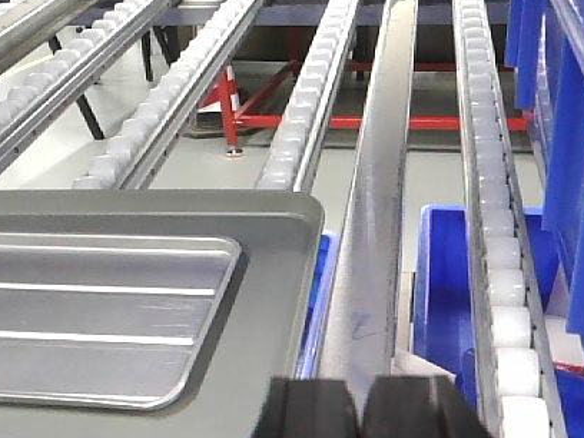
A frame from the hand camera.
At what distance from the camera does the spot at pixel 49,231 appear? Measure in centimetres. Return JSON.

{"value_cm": 52.0}

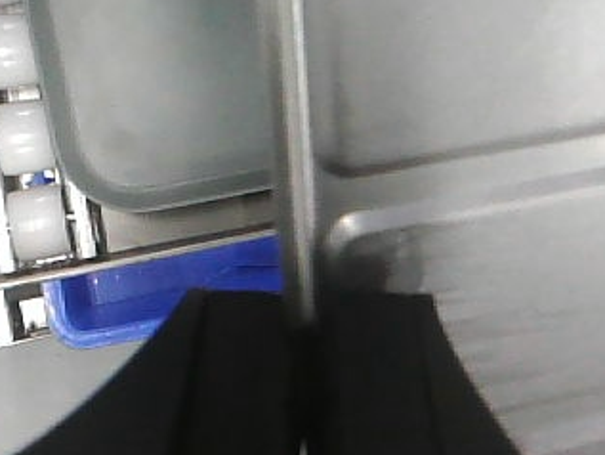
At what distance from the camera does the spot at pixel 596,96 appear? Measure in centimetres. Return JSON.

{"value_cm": 13.4}

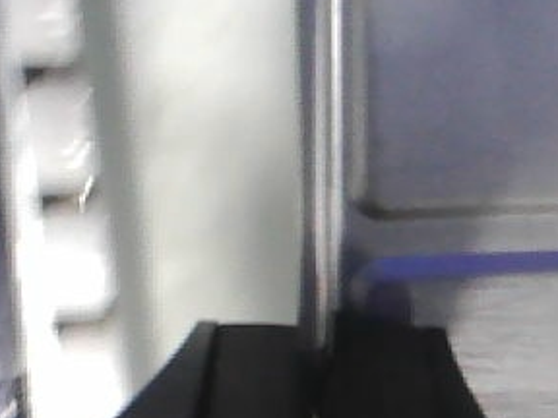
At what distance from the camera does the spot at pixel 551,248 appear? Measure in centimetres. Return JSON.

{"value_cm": 12.8}

